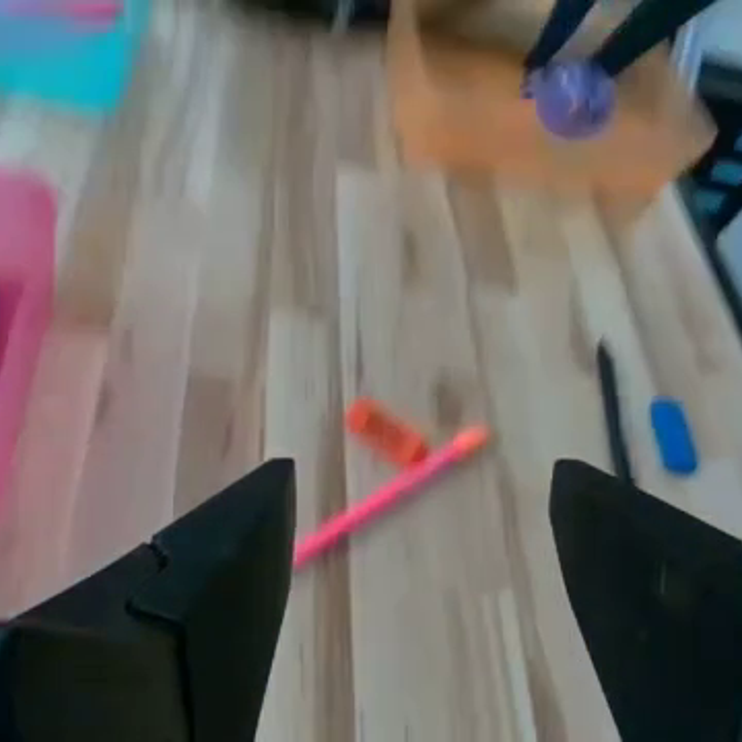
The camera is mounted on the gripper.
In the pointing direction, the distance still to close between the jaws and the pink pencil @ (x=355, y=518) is 20.5 cm.
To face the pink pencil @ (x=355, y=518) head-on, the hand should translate 2.1 cm to the left and 13.2 cm down.
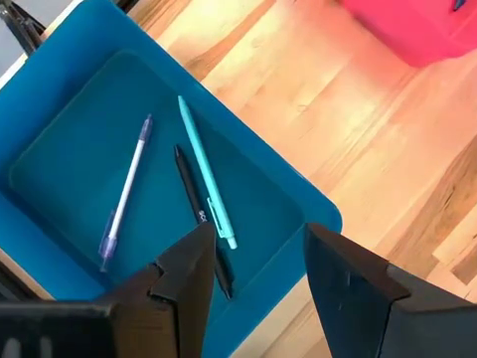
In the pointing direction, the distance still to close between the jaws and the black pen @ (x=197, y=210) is 16.7 cm.
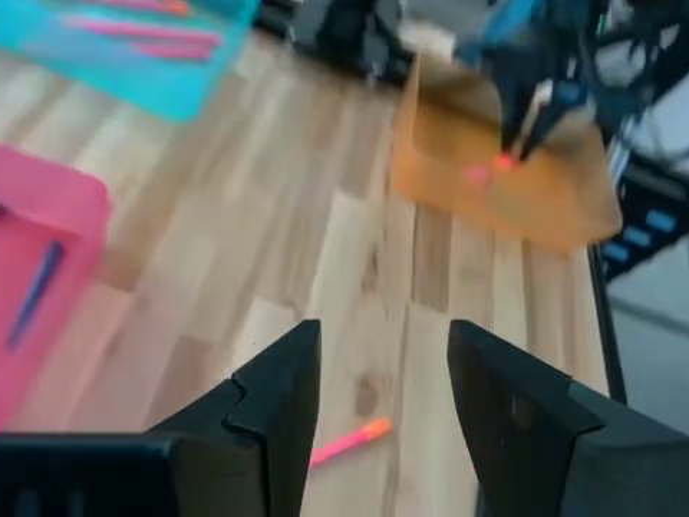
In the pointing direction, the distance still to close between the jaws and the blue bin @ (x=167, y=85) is 36.3 cm.
